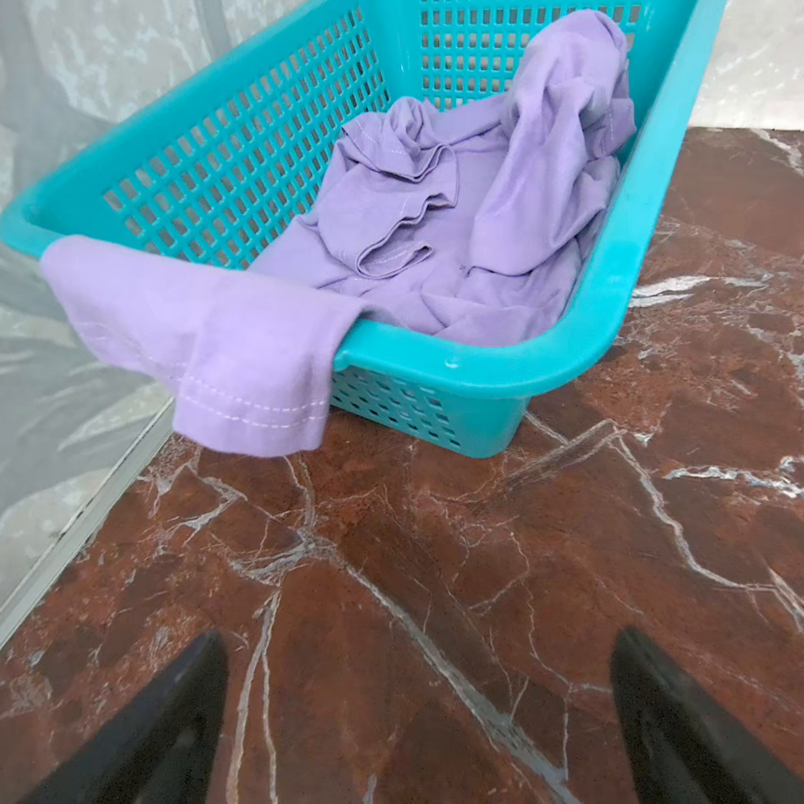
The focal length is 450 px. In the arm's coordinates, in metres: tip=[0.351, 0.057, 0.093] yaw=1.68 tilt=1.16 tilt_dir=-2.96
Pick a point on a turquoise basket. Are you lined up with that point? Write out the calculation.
Turquoise basket: pixel (615, 279)
Going straight down, the gripper lands at: (453, 718)
Offset right in the picture ≈ 0.057 m
Offset up in the picture ≈ 0.077 m
Picture right, in the arm's axes = (cos(yaw), sin(yaw)) = (cos(1.68), sin(1.68)) = (-0.109, 0.994)
Picture up, in the arm's axes = (-sin(yaw), cos(yaw)) = (-0.994, -0.109)
Move = offset right × picture right + offset up × picture up = 0.057 × (-0.109, 0.994) + 0.077 × (-0.994, -0.109) = (-0.083, 0.048) m
Goal = tip + move = (0.351, 0.057) + (-0.083, 0.048) = (0.268, 0.105) m
Length of the move = √((-0.083)² + 0.048²) = 0.096 m
Lined up (within 0.02 m)? 0.096 ≥ 0.02, so no
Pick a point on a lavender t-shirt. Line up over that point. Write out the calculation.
Lavender t-shirt: pixel (474, 229)
Going straight down, the gripper lands at: (453, 718)
Offset right in the picture ≈ 0.027 m
Offset up in the picture ≈ 0.204 m
Picture right, in the arm's axes = (cos(yaw), sin(yaw)) = (cos(1.68), sin(1.68)) = (-0.109, 0.994)
Picture up, in the arm's axes = (-sin(yaw), cos(yaw)) = (-0.994, -0.109)
Move = offset right × picture right + offset up × picture up = 0.027 × (-0.109, 0.994) + 0.204 × (-0.994, -0.109) = (-0.206, 0.005) m
Goal = tip + move = (0.351, 0.057) + (-0.206, 0.005) = (0.145, 0.062) m
Length of the move = √((-0.206)² + 0.005²) = 0.206 m
Already lined up (within 0.02 m)? 0.206 ≥ 0.02, so no
